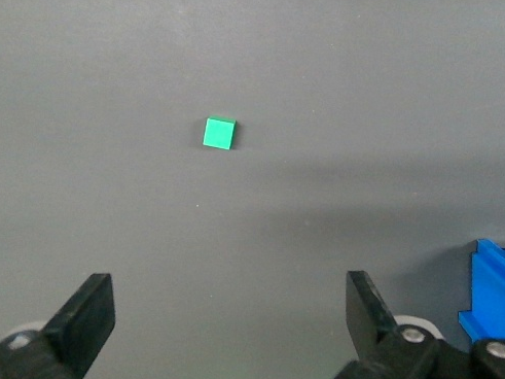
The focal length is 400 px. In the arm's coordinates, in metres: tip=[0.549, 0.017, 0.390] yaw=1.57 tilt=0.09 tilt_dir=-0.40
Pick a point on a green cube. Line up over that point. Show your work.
Green cube: pixel (219, 128)
Spot straight below the gripper: (258, 144)
Gap right in the image ≈ -0.051 m
Gap up in the image ≈ 0.026 m
Image right, in the arm's axes = (cos(yaw), sin(yaw)) = (cos(1.57), sin(1.57)) = (0.001, 1.000)
Image up, in the arm's axes = (-sin(yaw), cos(yaw)) = (-1.000, 0.001)
Move = gap right × image right + gap up × image up = -0.051 × (0.001, 1.000) + 0.026 × (-1.000, 0.001) = (-0.026, -0.051) m
New position = tip + move = (0.549, 0.017) + (-0.026, -0.051) = (0.523, -0.034) m
Distance to move = √((-0.026)² + (-0.051)²) = 0.057 m
Lined up already (within 0.02 m)? 0.057 ≥ 0.02, so no
